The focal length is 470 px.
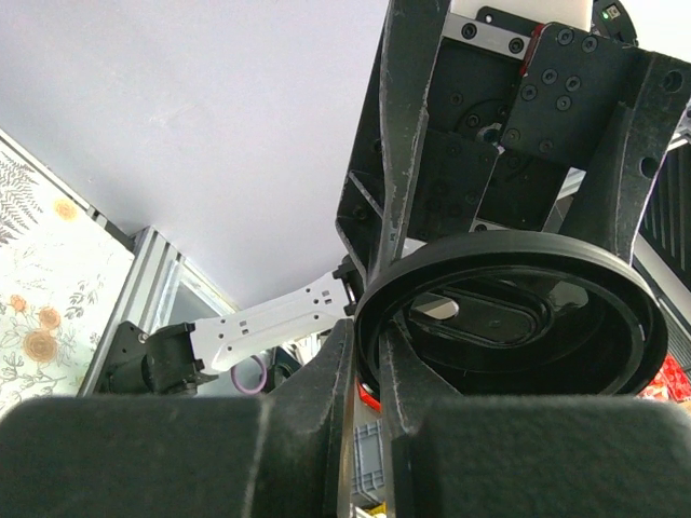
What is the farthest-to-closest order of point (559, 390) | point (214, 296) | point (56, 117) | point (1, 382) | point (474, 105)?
1. point (214, 296)
2. point (56, 117)
3. point (1, 382)
4. point (474, 105)
5. point (559, 390)

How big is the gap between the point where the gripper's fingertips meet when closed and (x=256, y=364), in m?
0.82

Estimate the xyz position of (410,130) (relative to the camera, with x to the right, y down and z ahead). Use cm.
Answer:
(2.3, -4.6, 16.5)

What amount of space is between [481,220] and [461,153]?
3.1 cm

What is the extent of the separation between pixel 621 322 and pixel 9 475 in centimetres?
14.8

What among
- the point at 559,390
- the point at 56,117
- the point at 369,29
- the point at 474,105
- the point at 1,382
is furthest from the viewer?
the point at 56,117

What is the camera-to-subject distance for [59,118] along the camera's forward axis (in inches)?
28.18

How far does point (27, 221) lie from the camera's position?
62.6 centimetres

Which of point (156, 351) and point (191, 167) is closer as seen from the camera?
point (156, 351)

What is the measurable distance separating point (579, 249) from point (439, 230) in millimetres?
81

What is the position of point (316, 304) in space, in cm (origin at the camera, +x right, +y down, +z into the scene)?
(-3.3, 5.5, 55.7)

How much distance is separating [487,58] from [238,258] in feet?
2.60

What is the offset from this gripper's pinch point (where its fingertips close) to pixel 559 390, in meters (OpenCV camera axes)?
(0.067, 0.026, 0.008)

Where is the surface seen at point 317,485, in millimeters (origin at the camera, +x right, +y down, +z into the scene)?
(-4, 34, 69)

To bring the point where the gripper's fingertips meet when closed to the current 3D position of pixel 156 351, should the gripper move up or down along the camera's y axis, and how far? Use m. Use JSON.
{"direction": "down", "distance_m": 0.091}

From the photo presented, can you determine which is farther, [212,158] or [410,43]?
[212,158]

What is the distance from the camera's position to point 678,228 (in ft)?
12.22

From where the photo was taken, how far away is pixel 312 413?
73 millimetres

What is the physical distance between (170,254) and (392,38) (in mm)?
778

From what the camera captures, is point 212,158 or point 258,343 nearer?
point 258,343

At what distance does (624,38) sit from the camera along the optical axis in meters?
0.24

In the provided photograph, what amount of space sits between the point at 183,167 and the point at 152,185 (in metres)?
0.06

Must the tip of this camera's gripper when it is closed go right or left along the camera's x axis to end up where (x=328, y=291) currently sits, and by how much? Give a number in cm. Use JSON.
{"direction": "left", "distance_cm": 2.7}

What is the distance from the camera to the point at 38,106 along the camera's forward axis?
70.1cm

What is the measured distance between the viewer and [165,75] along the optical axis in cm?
68.8

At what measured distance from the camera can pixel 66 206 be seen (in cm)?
69.5

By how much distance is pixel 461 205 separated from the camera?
197 millimetres
